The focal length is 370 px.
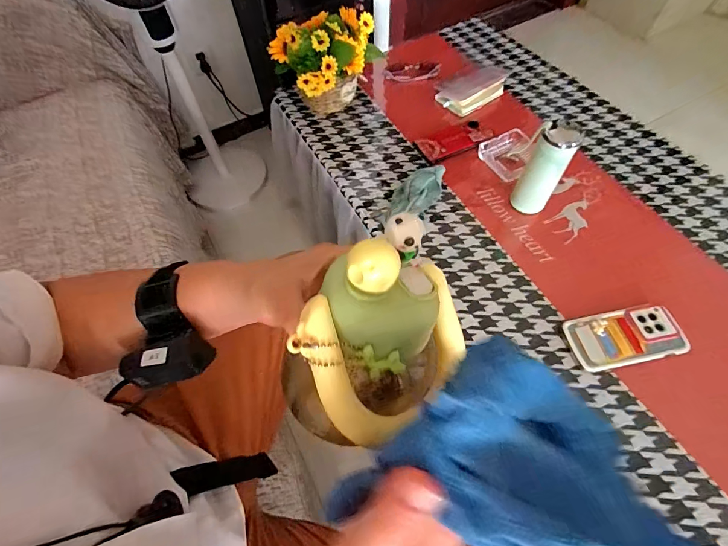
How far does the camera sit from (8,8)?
784 millimetres

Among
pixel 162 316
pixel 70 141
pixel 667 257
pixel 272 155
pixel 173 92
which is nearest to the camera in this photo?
pixel 162 316

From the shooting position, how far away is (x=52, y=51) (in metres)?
0.886

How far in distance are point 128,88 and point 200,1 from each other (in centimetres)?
38.3

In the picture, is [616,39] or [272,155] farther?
[616,39]

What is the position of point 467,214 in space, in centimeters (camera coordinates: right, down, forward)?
(19.5, -11.3, 70.6)

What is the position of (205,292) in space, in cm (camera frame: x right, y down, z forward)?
(-12.7, 1.5, 29.1)

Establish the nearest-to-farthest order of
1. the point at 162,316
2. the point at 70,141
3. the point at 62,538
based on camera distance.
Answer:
the point at 62,538 < the point at 162,316 < the point at 70,141

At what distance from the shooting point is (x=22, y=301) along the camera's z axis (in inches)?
10.67

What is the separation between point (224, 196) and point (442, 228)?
36.96 inches

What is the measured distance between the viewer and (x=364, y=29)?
0.735 m

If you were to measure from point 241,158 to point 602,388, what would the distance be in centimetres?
125.2

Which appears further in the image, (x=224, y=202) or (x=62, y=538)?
(x=224, y=202)

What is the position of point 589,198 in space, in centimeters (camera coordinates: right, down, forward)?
(43.2, -14.5, 72.1)

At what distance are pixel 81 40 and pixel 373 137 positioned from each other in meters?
0.799

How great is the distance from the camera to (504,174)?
2.419 ft

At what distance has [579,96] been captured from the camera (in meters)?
0.862

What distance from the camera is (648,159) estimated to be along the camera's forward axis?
767 millimetres

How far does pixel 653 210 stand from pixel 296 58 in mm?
739

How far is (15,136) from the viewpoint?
83.0cm

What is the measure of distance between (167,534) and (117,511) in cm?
3.8

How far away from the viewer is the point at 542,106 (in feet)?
2.808
